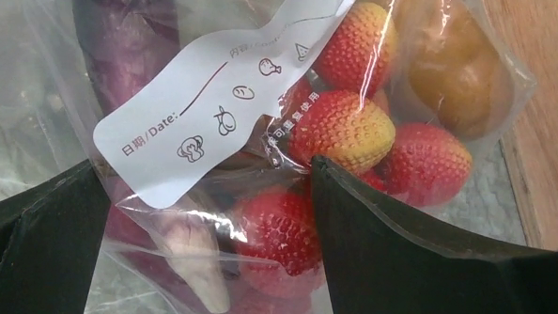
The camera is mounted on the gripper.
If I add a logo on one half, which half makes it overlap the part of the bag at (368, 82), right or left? right
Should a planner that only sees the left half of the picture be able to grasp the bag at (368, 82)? no
